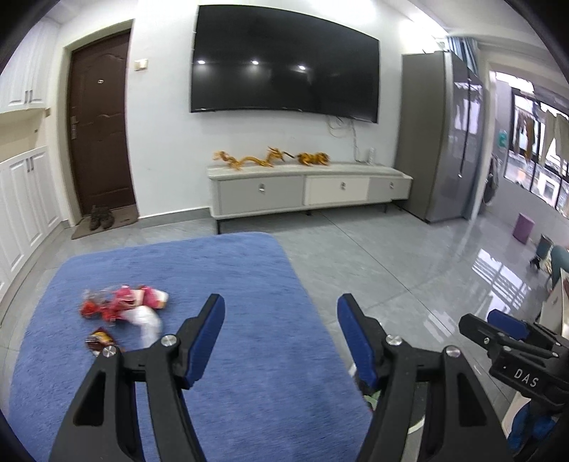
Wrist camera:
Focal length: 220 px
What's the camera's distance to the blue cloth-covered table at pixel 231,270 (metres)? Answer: 0.40
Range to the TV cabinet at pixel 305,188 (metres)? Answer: 1.51
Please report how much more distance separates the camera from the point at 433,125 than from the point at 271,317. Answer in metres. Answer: 1.12
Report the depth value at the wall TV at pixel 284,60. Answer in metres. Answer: 1.17
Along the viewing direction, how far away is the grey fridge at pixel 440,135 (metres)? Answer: 1.39
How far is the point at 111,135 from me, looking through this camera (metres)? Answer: 1.48
